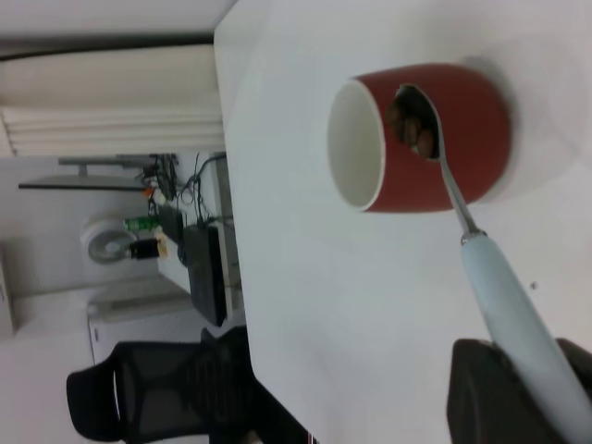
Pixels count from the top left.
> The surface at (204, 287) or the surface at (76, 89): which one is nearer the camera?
the surface at (76, 89)
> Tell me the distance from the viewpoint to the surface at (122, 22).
86 cm
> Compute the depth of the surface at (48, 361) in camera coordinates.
300 cm
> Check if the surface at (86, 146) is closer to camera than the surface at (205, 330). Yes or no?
yes
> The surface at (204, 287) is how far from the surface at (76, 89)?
75 cm
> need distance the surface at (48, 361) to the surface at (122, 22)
258 cm
